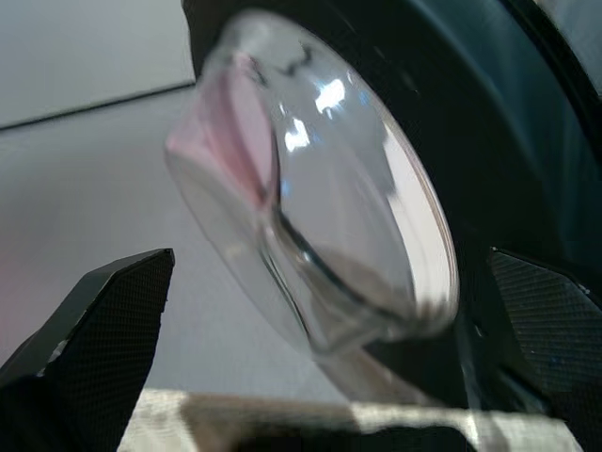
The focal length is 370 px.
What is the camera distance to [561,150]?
12.3cm

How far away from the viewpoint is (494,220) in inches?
5.98

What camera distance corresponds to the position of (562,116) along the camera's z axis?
0.121 meters

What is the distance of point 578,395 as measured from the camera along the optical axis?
74 millimetres

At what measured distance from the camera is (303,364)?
2.091ft

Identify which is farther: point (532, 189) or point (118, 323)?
point (532, 189)

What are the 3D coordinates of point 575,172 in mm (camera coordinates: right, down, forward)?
(94, -17, 124)

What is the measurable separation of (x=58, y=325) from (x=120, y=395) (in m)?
0.021

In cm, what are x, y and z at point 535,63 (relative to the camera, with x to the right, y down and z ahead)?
(7.9, -5.3, 12.1)

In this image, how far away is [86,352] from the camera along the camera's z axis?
0.220ft

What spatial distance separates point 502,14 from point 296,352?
0.618 metres

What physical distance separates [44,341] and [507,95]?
147mm

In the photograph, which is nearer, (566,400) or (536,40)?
(566,400)

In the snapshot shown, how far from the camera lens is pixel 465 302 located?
182 mm

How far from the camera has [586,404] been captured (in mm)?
73

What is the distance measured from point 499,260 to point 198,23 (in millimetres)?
290

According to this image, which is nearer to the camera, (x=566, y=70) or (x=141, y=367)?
(x=141, y=367)
